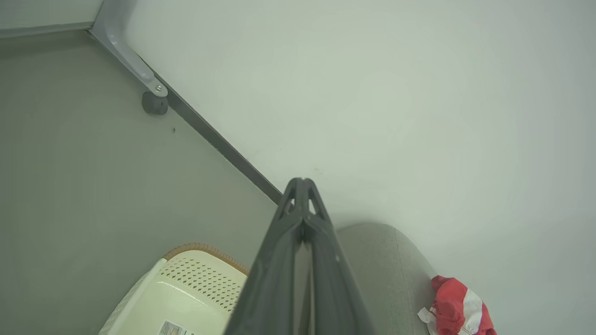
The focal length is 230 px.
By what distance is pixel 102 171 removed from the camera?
43.4cm

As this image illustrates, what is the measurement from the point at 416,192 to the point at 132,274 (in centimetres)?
72.6

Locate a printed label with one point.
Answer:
(173, 328)

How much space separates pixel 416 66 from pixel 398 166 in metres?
0.26

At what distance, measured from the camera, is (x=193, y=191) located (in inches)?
22.79

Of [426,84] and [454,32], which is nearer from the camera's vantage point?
[454,32]

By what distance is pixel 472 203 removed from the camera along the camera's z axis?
26.08 inches

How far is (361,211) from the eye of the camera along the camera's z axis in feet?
2.49

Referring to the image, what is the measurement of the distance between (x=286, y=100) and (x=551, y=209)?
2.695 ft

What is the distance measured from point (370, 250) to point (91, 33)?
89.9 cm

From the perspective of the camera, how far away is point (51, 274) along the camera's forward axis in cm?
32.2

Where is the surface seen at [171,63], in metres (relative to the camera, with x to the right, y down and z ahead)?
(-0.322, -0.289, 0.560)

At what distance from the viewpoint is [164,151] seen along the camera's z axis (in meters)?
0.56

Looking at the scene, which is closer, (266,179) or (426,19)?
(426,19)

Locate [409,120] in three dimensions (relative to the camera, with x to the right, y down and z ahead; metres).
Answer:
(0.274, -0.142, 0.553)

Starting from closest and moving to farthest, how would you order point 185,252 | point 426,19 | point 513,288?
1. point 185,252
2. point 426,19
3. point 513,288

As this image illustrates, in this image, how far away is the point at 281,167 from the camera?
0.70 metres

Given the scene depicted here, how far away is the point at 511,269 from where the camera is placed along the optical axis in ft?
2.60
